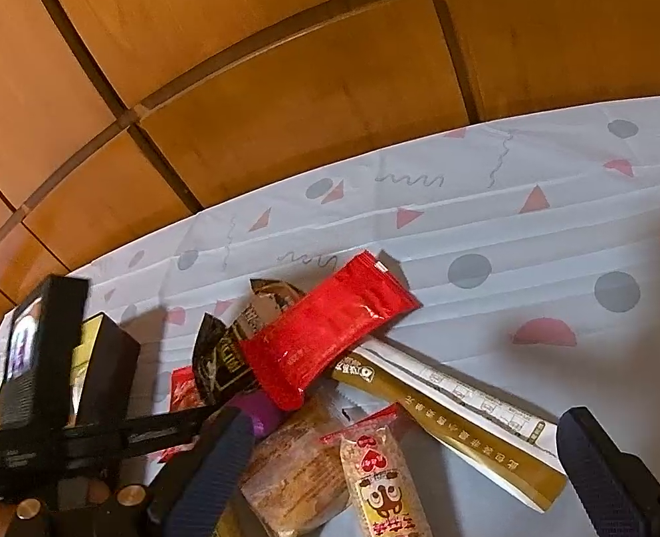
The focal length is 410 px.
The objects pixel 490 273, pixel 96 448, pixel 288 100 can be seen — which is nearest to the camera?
pixel 96 448

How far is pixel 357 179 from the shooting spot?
40.2 cm

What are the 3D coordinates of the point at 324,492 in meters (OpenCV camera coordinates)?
(-0.007, 0.119, 0.197)

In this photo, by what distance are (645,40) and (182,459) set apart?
0.484 metres

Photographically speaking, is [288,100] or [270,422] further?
[288,100]

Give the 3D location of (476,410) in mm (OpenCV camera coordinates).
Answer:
(77, 76, 200)

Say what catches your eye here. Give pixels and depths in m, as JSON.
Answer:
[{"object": "cartoon rice bar", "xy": [397, 522], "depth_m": 0.162}, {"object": "red packet", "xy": [327, 329], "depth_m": 0.260}, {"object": "long gold box", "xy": [460, 416], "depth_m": 0.200}, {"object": "brown cake", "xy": [293, 482], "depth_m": 0.205}, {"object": "black-and-gold packet", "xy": [224, 355], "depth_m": 0.288}]

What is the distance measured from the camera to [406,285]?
0.945 feet

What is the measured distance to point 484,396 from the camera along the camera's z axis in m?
0.205

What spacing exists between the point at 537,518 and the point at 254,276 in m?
0.300

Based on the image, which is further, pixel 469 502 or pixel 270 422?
pixel 270 422

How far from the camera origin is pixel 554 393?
7.49 inches

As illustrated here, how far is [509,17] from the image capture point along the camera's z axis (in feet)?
1.008

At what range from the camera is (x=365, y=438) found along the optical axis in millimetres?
195

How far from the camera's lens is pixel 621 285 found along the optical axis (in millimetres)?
208

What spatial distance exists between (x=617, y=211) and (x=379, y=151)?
0.250 metres

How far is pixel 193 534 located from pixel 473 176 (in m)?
0.332

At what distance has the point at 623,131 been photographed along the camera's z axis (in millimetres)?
289
